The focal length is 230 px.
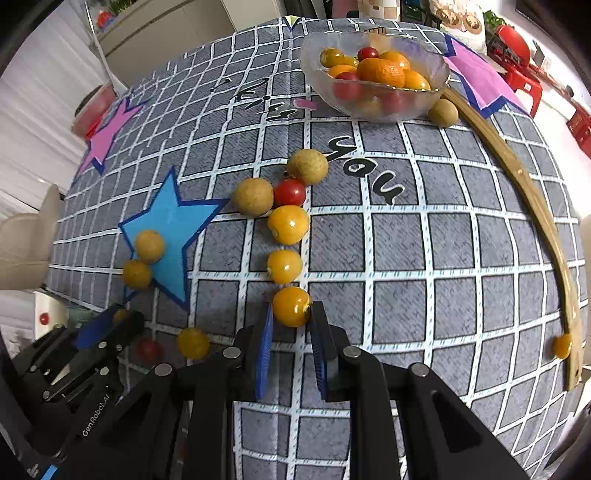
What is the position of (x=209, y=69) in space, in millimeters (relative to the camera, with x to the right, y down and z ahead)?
(-119, -270, 239)

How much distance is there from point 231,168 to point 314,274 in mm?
108

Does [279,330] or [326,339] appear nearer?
[326,339]

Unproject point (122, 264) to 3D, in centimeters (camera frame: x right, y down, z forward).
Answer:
(-16.1, 1.2, 17.5)

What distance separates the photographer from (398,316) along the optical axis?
0.117 metres

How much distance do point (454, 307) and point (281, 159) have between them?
15.7 centimetres

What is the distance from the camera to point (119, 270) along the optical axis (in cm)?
17.4

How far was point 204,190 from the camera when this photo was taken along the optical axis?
170 millimetres

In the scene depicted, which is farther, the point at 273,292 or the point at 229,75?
the point at 229,75

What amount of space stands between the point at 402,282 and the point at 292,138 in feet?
0.434

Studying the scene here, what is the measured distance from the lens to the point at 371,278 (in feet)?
0.413

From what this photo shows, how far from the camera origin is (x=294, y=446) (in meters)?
0.107

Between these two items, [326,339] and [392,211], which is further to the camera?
[392,211]

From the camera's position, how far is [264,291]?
0.452 feet

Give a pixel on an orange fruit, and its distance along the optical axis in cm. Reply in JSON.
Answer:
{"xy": [291, 306], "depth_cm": 11.2}

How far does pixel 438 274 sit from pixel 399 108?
0.114 meters

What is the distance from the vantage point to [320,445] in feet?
0.342

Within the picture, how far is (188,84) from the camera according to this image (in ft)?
0.791
